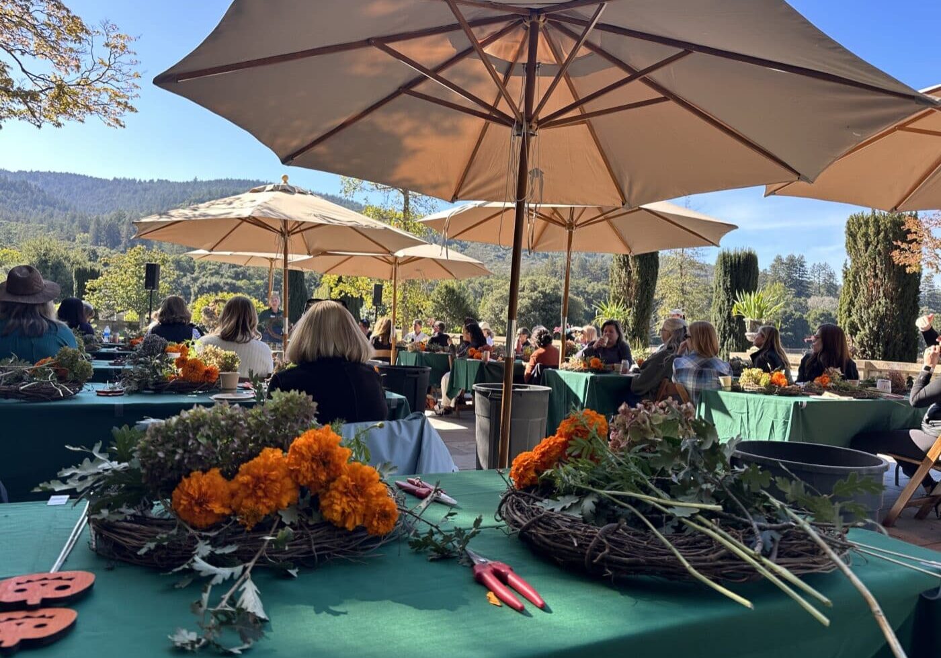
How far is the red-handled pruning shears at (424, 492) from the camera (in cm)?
203.9
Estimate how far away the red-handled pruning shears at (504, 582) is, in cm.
137.5
